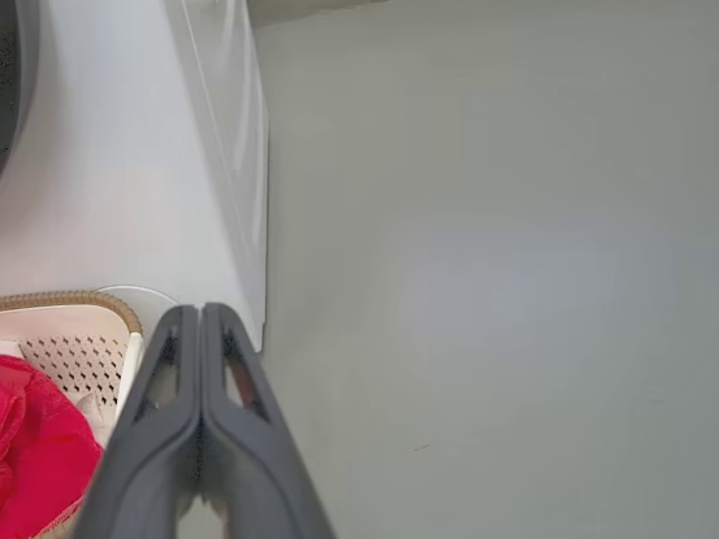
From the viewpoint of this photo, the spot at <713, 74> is 830 millimeters away.
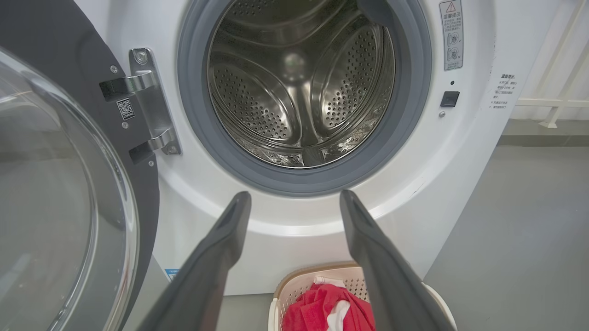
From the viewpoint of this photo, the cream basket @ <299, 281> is 431 millimeters away.
